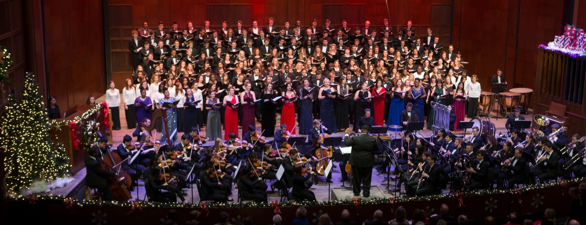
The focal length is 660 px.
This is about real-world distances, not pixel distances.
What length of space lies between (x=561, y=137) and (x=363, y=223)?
4807mm

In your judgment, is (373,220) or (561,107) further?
(561,107)

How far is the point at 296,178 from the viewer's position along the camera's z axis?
33.8 feet

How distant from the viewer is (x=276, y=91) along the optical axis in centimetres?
1464

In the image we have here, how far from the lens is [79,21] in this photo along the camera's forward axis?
667 inches

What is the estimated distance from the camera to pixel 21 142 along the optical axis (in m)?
10.2

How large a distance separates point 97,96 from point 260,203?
10146 millimetres

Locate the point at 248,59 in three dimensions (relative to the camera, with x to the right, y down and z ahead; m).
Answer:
(-1.13, -1.33, 16.69)

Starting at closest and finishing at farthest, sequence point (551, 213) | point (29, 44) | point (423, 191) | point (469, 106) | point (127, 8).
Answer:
point (551, 213), point (423, 191), point (29, 44), point (469, 106), point (127, 8)

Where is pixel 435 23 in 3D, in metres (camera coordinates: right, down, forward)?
(4.53, -2.82, 21.02)

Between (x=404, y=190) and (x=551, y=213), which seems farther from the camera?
(x=404, y=190)

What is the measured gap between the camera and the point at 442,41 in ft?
69.4

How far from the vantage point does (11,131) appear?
10.1 m

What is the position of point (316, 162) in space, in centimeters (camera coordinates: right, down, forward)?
(42, 91, 1202)

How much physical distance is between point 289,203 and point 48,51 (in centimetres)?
763

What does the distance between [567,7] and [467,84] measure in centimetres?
347

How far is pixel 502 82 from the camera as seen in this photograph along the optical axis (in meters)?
16.8

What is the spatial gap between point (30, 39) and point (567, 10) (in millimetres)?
12746

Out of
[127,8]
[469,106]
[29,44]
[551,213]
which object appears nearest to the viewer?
[551,213]

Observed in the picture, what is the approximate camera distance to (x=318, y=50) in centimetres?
1692

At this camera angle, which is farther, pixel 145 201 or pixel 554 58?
pixel 554 58

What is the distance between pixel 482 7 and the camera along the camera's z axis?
1983 cm

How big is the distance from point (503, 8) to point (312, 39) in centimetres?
557
